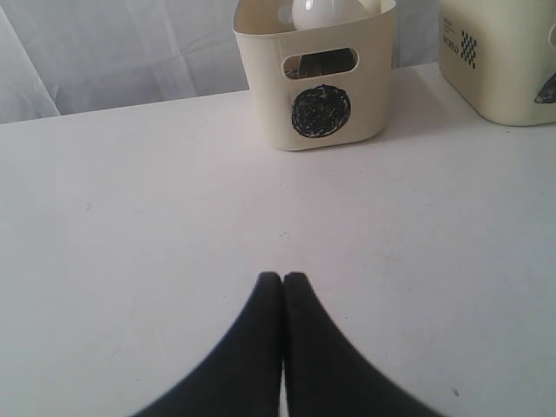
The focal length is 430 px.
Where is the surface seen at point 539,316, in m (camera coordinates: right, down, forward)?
(0.175, 0.085, 0.287)

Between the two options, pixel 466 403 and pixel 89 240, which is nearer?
pixel 466 403

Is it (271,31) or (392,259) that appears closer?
(392,259)

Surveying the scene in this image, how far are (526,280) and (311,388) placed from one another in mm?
306

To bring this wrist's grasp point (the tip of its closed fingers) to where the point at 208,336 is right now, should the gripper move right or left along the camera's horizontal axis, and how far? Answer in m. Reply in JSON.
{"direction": "left", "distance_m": 0.051}

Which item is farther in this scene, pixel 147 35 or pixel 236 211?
pixel 147 35

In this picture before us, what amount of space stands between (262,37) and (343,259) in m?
0.227

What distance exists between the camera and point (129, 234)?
429mm

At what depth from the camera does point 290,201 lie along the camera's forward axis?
1.429 feet

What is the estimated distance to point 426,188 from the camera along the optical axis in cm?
42.2

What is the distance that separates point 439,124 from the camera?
1.711 ft

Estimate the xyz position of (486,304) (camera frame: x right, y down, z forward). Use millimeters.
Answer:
(146, 80, 301)

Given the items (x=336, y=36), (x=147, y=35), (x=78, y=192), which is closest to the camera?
(x=336, y=36)

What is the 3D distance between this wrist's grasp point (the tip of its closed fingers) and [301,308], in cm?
2.7

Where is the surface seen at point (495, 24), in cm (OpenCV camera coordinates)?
(22.1, -16.6, 43.6)

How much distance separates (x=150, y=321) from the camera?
0.331m

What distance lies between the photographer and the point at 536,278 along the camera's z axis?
31.4 centimetres

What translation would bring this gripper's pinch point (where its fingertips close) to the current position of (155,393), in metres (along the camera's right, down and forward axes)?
(-0.080, 0.100, 0.159)

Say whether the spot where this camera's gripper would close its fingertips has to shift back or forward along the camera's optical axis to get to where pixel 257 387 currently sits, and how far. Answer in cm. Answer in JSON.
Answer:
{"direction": "back", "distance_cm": 5.3}

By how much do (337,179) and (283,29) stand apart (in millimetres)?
304

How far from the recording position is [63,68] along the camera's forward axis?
2.490 feet

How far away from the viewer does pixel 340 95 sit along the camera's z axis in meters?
0.461

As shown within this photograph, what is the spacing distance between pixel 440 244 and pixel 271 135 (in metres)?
0.234

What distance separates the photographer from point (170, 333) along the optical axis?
31.8 centimetres

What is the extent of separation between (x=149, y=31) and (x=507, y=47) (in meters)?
0.544

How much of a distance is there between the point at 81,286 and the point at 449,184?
0.353 m

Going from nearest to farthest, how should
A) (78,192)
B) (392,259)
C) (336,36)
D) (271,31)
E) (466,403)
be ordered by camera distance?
(466,403) → (392,259) → (336,36) → (78,192) → (271,31)
